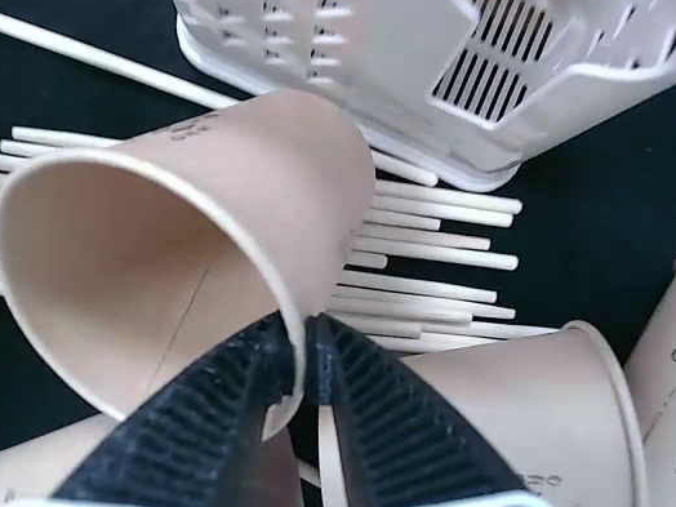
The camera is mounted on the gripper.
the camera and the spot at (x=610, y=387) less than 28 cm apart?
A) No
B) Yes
B) Yes
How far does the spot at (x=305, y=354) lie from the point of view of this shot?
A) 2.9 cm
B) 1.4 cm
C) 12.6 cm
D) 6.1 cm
C) 12.6 cm
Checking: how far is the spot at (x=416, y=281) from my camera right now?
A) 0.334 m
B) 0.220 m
B) 0.220 m
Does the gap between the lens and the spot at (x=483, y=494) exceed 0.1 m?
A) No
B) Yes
A) No
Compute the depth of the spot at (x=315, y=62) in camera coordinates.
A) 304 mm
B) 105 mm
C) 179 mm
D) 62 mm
C) 179 mm
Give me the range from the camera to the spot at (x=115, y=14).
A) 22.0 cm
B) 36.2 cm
A) 22.0 cm
